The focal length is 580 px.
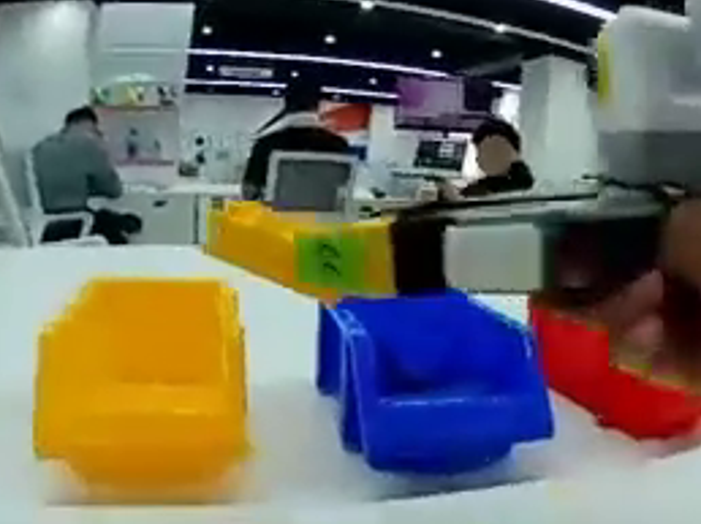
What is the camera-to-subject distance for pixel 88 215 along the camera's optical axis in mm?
2681

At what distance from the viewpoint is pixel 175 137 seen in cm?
386.4

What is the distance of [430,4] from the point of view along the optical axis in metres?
4.918

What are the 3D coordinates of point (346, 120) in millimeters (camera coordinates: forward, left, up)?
(5209, 54, 1305)

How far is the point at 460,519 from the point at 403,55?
6012mm

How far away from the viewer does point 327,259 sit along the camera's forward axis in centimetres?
20.2

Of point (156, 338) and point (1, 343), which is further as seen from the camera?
point (1, 343)

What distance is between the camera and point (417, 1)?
4899 millimetres

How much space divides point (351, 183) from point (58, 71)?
3.382 metres

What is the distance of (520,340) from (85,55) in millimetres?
5254

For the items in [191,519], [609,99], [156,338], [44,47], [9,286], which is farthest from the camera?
[44,47]

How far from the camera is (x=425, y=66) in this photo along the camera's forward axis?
578.9 cm

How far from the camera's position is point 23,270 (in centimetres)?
80.0

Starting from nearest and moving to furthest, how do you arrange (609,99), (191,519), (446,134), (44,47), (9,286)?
1. (609,99)
2. (191,519)
3. (9,286)
4. (446,134)
5. (44,47)

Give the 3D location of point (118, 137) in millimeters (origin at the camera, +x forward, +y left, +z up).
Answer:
(3725, 1639, 879)

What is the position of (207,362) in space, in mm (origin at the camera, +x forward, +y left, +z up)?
(421, 109, -75)

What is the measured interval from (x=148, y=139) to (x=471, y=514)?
3.956 metres

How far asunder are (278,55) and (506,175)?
3.605 m

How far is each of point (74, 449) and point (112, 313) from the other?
0.163 m

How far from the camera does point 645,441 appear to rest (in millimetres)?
352

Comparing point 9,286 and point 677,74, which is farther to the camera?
point 9,286

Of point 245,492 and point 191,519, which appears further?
point 245,492

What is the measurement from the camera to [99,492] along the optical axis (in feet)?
0.880
